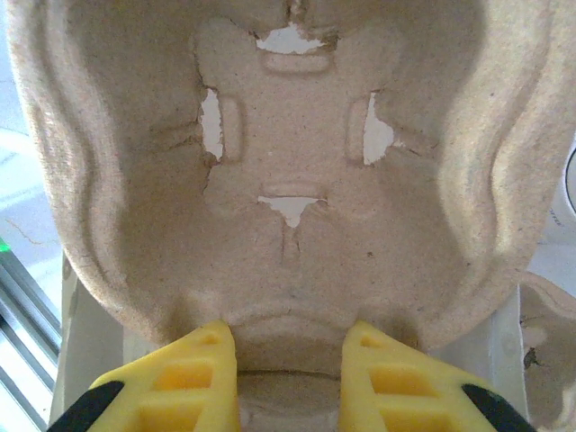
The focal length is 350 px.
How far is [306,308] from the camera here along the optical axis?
0.282 ft

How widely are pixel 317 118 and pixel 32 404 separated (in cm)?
40.3

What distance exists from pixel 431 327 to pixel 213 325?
0.173 feet

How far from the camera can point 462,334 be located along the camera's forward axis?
0.277 ft

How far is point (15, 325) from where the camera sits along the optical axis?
0.349 meters

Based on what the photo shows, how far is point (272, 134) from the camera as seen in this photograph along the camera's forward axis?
0.103 metres

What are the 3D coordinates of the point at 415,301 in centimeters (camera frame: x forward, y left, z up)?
(8.9, -3.2, -2.2)

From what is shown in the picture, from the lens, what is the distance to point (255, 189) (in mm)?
109

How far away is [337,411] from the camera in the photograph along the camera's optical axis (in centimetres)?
8.3

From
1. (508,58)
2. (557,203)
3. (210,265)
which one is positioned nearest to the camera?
(508,58)

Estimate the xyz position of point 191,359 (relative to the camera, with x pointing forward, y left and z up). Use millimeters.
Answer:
(72, 19, -29)

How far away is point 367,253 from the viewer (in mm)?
100

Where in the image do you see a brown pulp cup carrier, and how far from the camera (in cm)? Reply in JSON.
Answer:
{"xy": [288, 163], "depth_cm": 10.7}

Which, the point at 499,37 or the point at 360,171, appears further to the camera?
the point at 360,171

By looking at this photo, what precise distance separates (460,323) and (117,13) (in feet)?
0.324

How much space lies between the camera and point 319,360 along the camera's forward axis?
0.088 meters

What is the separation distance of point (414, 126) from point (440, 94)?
11 mm

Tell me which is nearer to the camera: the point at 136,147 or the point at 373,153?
the point at 136,147
